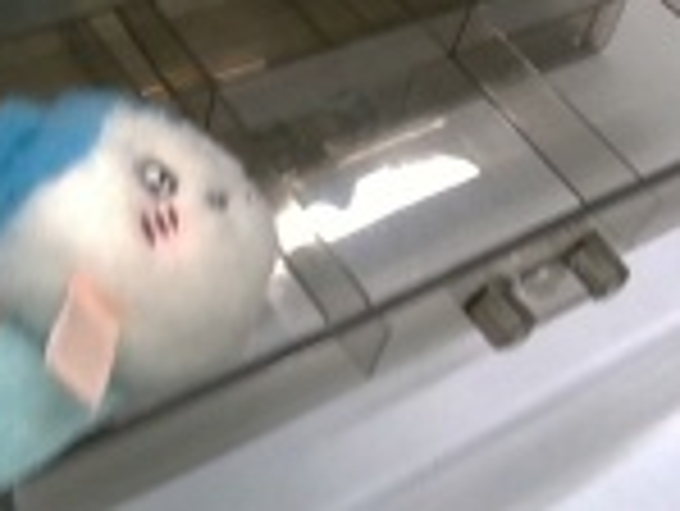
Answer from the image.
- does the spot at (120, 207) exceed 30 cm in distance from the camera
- no
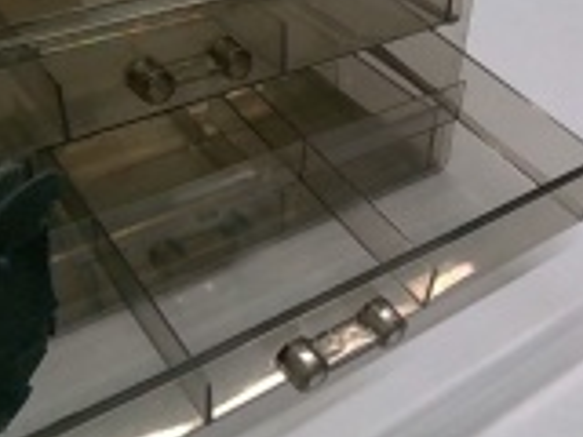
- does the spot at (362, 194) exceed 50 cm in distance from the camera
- no
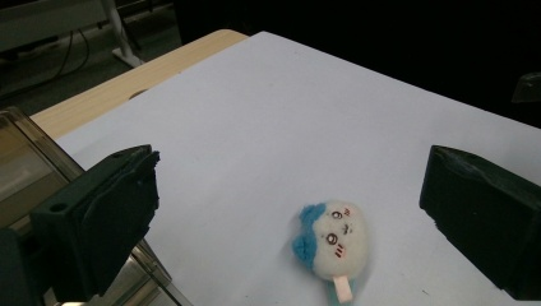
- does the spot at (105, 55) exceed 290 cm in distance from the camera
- no
